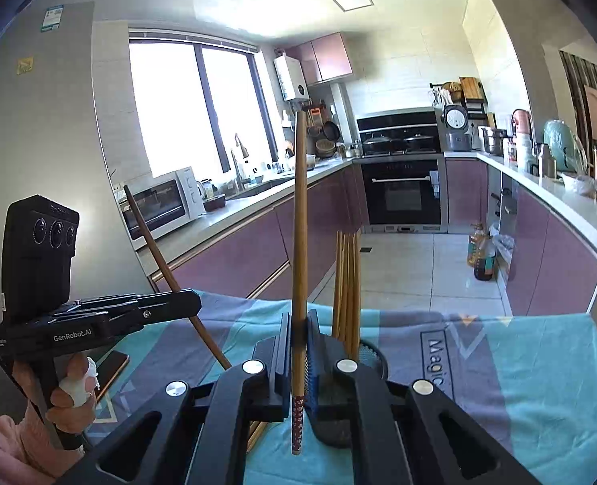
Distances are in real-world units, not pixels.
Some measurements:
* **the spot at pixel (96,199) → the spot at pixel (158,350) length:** 16 inches.
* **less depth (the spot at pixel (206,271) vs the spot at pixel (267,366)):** The spot at pixel (267,366).
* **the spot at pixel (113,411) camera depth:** 10 inches.
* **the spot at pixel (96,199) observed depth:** 18 inches.
